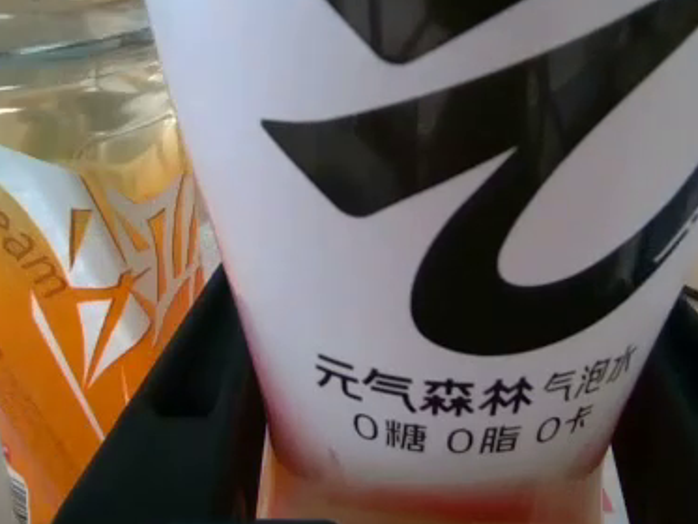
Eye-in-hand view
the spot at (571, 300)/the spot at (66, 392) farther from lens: The spot at (66, 392)
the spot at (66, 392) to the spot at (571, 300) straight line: 4.5 inches
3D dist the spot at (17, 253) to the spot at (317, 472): 2.8 inches
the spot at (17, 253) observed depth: 4.6 inches
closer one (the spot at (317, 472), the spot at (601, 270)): The spot at (601, 270)
